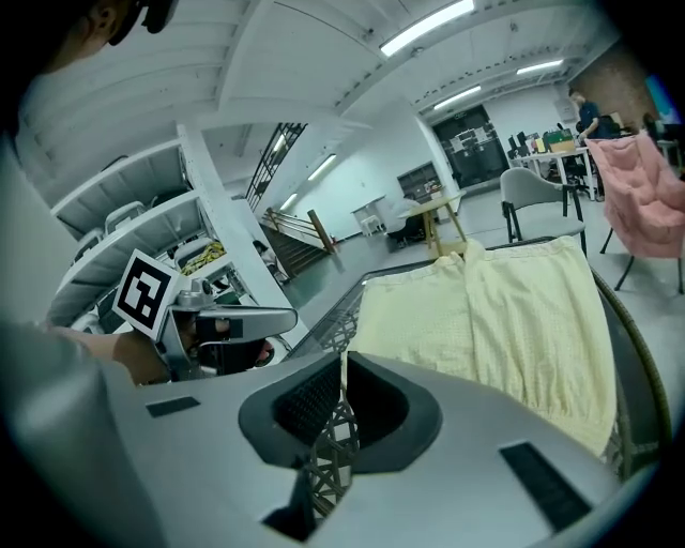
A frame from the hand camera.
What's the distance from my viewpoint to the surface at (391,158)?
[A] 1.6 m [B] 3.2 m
B
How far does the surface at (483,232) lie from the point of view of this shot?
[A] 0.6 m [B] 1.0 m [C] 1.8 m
C
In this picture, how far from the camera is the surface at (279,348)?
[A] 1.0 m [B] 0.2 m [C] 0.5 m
A
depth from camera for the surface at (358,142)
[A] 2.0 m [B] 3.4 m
B
